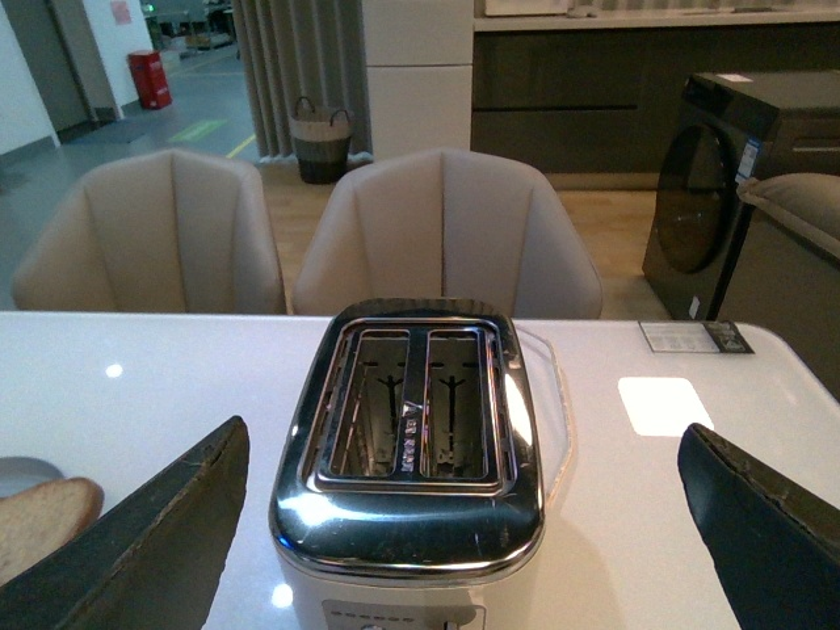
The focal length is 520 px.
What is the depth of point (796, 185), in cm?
135.3
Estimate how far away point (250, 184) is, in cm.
92.3
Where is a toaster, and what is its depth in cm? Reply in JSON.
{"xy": [407, 525], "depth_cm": 26.5}
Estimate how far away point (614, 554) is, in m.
0.45
